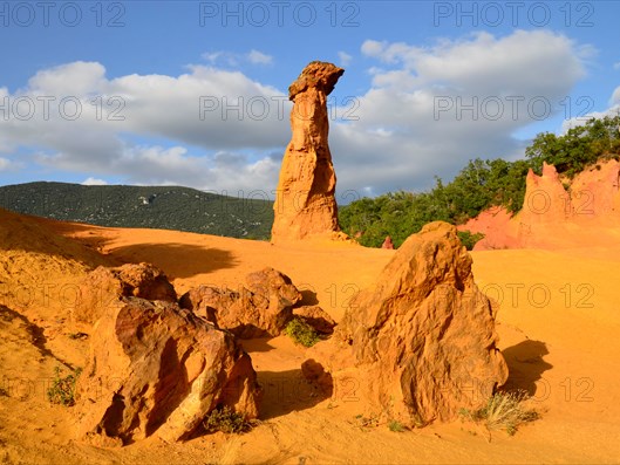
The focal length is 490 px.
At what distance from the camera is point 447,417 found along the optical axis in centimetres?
646

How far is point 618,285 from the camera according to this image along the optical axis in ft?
44.2

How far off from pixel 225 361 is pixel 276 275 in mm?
6783

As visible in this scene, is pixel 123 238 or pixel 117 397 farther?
pixel 123 238

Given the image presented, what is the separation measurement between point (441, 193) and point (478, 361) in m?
36.1

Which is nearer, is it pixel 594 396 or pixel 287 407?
pixel 287 407

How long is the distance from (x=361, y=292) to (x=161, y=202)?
64.6 m

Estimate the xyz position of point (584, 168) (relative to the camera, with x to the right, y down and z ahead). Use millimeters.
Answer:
(17805, -4184, 31947)

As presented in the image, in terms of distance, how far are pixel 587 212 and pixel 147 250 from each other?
2455cm

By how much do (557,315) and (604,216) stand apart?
19264 millimetres

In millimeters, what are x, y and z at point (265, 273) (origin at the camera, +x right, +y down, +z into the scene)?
(-1099, 1012, 12205)

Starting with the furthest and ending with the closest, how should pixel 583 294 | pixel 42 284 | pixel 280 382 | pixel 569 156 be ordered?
pixel 569 156, pixel 583 294, pixel 42 284, pixel 280 382

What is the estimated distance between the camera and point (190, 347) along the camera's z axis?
5.46m

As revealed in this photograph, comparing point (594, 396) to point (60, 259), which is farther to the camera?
point (60, 259)

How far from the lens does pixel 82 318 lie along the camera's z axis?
8.76 metres

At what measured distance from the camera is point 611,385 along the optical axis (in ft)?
29.1

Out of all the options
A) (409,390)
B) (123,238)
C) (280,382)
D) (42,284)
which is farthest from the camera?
(123,238)

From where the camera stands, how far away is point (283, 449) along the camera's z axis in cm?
523

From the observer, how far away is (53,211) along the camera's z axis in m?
60.6

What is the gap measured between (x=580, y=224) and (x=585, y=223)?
0.36m

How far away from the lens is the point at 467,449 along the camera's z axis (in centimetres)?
568

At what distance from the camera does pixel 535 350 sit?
10360 mm

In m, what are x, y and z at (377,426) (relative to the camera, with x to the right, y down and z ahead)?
(0.83, 2.39, 6.06)
